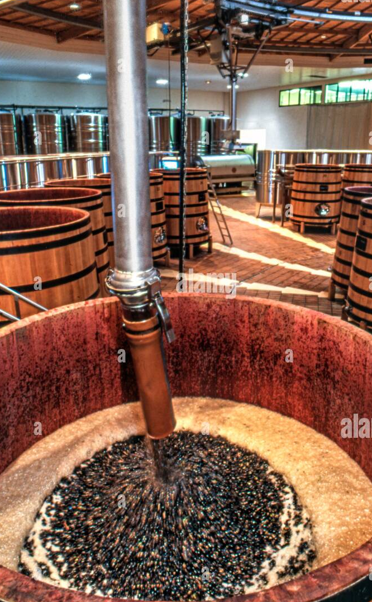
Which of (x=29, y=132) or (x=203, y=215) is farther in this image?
(x=29, y=132)

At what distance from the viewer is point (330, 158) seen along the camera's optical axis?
12441 millimetres

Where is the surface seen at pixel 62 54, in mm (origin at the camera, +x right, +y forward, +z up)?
(-3218, 13016, 6432)

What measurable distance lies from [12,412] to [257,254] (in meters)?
6.36

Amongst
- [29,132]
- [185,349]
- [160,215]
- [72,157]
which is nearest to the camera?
[185,349]

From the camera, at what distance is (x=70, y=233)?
300cm

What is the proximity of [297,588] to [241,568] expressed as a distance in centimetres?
94

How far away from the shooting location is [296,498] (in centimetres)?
217

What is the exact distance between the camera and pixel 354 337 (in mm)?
2277

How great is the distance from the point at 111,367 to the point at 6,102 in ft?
55.4

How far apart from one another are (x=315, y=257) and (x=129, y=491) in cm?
657

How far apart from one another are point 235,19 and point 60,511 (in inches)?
371

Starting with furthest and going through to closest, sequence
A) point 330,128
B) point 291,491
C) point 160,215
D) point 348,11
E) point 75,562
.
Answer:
point 330,128
point 348,11
point 160,215
point 291,491
point 75,562

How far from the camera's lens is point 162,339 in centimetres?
209

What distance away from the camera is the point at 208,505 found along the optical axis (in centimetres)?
214

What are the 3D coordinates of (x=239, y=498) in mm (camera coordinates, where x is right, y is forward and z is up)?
(246, 2200, -899)

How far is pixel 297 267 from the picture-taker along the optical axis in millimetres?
7469

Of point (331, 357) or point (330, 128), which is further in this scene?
point (330, 128)

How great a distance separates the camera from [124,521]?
2.06 m

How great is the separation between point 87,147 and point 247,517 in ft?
49.1

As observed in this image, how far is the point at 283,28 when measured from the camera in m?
12.1

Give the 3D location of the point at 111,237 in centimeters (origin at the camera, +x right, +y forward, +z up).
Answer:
(-97, 651, 84)
